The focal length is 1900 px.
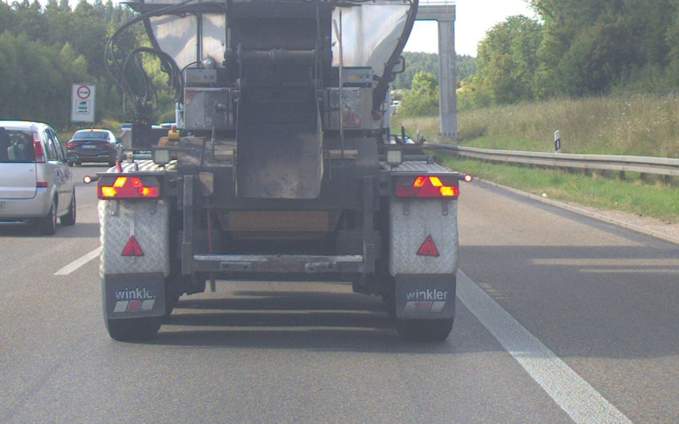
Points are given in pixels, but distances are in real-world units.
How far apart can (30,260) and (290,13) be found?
353 inches

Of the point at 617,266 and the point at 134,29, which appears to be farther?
the point at 617,266

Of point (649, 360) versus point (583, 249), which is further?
point (583, 249)

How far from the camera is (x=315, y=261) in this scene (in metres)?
13.0

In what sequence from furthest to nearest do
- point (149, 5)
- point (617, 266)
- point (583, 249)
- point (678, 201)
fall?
point (678, 201) > point (583, 249) > point (617, 266) > point (149, 5)

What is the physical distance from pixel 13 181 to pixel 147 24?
12590 millimetres

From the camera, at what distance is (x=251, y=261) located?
41.8ft

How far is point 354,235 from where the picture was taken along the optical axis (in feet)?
43.0

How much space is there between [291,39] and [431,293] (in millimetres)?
2049

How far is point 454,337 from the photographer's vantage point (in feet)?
42.4

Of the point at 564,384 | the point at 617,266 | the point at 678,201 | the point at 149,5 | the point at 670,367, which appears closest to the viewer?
the point at 564,384

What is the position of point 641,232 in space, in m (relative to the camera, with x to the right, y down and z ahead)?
(4.43, 0.29, 28.07)

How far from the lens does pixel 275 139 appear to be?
12.9 metres

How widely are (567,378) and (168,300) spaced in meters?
2.73

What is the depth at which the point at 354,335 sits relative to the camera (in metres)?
13.8

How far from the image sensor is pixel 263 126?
12982 millimetres

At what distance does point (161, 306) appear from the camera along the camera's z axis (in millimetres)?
12593

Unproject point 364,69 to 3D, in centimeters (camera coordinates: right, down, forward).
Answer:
(18, -98, 1325)

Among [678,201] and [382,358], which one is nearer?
[382,358]

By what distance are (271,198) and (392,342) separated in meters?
1.45

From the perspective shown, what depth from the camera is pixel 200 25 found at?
517 inches

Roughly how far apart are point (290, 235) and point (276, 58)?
1227 mm

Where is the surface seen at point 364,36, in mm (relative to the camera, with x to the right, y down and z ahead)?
(173, -1212, 13246)
